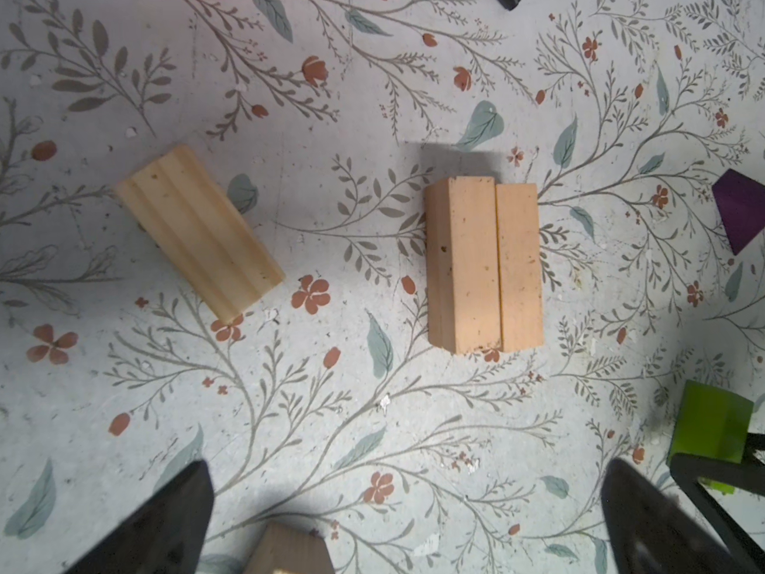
Q1. Of the purple block located at 748,209 and the pale block located at 285,570, which would the gripper's fingertips have to travel a shorter distance to reach?
A1. the pale block

Q2. Which direction in the image should the grooved block located at 200,232 move to be in line with the gripper? Say right or left.
A2. right

Q3. Okay, so there's the grooved block located at 200,232. Is the purple block located at 748,209 closer to the camera than that, or farther?
A3. farther

Q4. Hey, if I want the gripper to keep clear of the grooved block located at 200,232, should it head down or up in the picture?
A4. down

